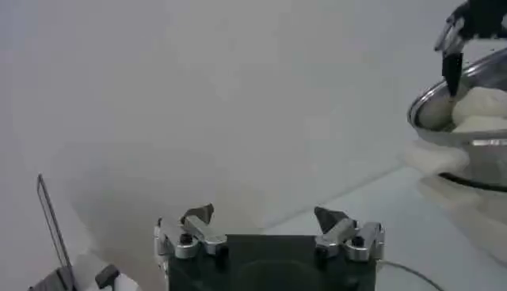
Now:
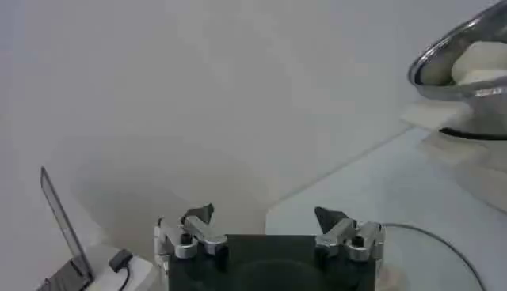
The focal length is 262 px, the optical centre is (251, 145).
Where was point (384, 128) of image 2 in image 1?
[384, 161]
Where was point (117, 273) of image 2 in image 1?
[102, 289]
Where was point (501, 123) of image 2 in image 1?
[497, 174]
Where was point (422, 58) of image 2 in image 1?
[423, 99]
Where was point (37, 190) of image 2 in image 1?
[33, 195]
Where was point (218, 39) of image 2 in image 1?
[225, 62]
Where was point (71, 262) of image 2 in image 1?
[58, 271]
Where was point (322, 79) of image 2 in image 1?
[324, 108]
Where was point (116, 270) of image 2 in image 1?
[101, 287]
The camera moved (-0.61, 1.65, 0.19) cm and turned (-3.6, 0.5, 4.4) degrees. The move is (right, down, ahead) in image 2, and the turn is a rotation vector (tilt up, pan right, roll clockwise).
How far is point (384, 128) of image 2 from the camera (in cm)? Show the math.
Match in image 1: (384, 161)
Lens distortion: small
With the camera's turn undone = (384, 161) rotated by (3.6, -0.5, -4.4) degrees = (381, 134)
Parallax in y = 134 - 128 = 6 px, too small to triangulate
Depth ~ 68.9 cm
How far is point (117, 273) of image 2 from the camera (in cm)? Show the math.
Match in image 1: (102, 289)
Lens distortion: small
With the camera's turn undone = (102, 289) rotated by (3.6, -0.5, -4.4) degrees = (114, 279)
Parallax in y = 279 - 273 = 6 px, too small to triangulate
Depth ~ 48.6 cm
